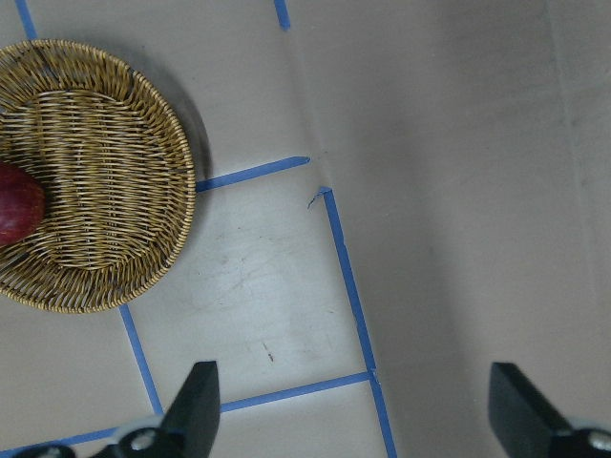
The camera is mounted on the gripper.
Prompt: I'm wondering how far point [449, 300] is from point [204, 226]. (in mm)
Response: 261 mm

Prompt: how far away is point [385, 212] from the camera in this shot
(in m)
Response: 0.443 m

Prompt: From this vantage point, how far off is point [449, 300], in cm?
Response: 45.9 cm

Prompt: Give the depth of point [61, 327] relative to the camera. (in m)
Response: 0.477 m

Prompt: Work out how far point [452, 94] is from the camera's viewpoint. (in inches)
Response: 16.5 in

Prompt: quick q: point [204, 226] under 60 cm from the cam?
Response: yes

